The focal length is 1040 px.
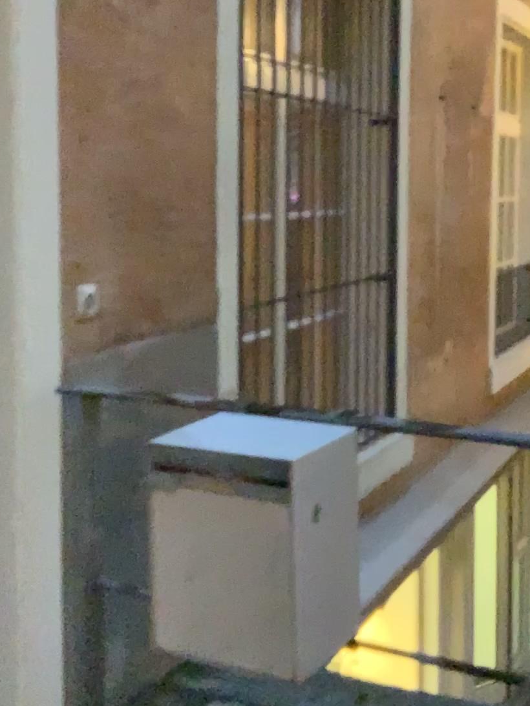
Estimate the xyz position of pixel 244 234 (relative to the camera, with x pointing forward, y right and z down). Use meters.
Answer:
(3.26, -0.07, -0.37)

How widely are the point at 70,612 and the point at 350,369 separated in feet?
6.23

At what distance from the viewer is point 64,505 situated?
2515 millimetres

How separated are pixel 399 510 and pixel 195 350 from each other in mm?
1743

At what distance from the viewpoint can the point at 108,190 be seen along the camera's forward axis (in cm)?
258

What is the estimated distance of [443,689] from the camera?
116 inches

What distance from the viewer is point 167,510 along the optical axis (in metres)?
1.99

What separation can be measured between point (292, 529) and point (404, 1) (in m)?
3.23

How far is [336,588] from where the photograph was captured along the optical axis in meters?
1.99

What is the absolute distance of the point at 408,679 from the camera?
118 inches

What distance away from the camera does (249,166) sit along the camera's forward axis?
3256 mm

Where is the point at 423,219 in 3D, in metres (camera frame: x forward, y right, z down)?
(4.85, 0.74, -0.62)

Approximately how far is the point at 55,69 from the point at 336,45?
1.76 meters

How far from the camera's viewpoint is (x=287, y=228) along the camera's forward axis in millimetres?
3552

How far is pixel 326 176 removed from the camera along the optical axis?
3826mm

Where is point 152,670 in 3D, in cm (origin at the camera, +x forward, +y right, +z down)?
(292, -31, 85)
